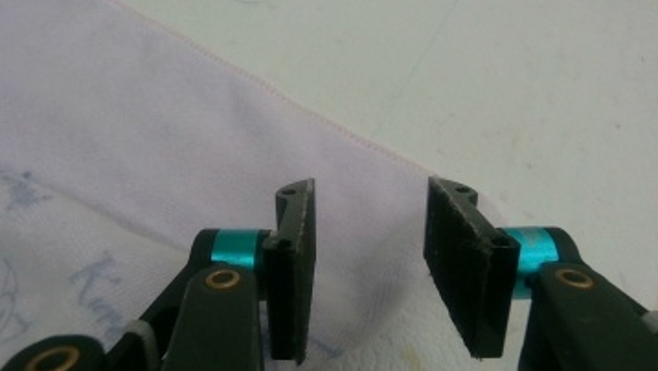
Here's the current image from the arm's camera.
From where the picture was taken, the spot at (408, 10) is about 21 cm away.
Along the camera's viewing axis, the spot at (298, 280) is 7 cm out.
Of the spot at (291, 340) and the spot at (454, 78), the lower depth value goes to the spot at (291, 340).
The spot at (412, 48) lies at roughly 20 cm from the camera.
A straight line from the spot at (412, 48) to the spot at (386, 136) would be 6 cm long.
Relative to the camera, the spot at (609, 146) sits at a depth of 18 cm.
